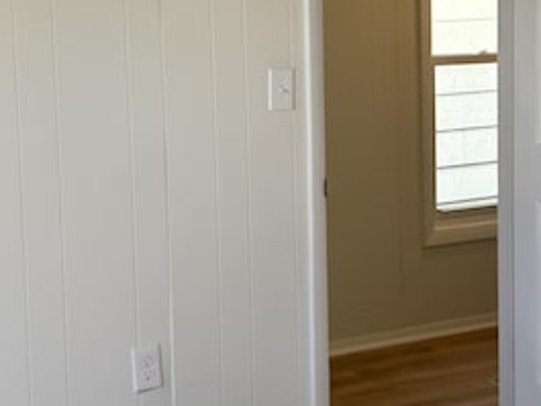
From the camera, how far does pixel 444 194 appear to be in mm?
5791

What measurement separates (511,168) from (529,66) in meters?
0.36

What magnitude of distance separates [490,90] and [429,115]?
0.40m

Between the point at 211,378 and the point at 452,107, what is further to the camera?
the point at 452,107

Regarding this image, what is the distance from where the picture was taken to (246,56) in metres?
3.79

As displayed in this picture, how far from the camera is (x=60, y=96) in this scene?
356 cm

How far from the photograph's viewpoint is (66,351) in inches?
144

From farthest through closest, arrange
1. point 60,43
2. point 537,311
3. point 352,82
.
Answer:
point 352,82, point 537,311, point 60,43

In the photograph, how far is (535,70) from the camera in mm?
4188

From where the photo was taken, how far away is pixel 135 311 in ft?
12.2

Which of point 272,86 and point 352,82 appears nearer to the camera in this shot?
point 272,86

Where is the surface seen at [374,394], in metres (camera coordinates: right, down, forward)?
(0.39, 0.72, 4.97)

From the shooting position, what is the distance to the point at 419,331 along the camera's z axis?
5718 mm

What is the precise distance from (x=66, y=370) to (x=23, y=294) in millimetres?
247

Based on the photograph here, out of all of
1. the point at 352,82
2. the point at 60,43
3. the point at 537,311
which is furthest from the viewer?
the point at 352,82

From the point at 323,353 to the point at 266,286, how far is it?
300mm

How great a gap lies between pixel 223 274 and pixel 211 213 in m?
0.19

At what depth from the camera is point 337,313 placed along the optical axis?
552 cm

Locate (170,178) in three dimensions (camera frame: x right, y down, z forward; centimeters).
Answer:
(-28, -7, 374)

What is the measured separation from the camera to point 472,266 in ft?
19.1

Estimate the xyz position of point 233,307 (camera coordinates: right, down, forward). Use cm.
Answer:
(-10, 30, 389)

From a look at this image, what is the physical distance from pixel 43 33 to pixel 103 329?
82cm

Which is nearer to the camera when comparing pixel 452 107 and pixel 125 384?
pixel 125 384
